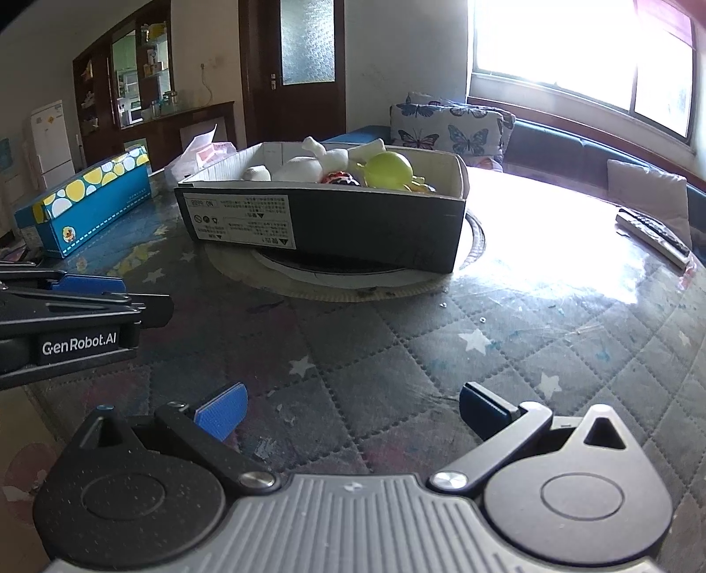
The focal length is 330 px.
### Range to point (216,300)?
roughly 9.8 inches

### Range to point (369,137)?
roughly 58.1 inches

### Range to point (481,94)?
roughly 77.0 inches

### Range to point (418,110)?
roughly 57.9 inches

